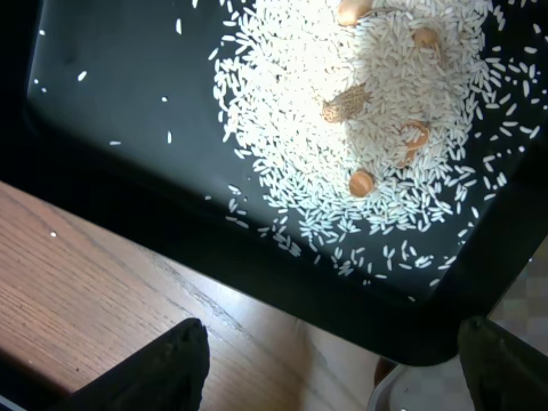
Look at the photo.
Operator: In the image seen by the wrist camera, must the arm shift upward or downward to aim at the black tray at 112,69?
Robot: up
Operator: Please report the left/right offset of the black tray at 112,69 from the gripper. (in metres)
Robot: 0.111 to the left
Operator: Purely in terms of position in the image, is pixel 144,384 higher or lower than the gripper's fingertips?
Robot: lower
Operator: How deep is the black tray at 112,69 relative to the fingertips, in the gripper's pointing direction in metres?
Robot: 0.129
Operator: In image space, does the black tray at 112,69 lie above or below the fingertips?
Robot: above
